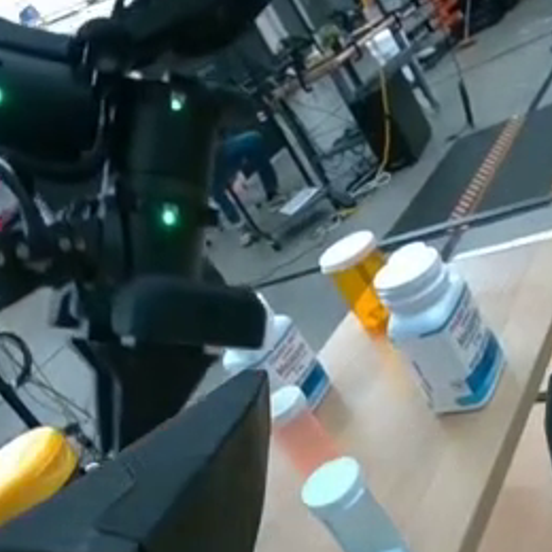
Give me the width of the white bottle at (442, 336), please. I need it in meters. 0.045
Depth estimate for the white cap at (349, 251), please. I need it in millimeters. 492
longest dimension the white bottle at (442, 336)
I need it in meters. 0.093
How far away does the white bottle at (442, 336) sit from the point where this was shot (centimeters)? 35.2
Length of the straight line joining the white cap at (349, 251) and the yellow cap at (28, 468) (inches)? 11.1
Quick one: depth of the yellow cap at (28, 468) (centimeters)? 25.2
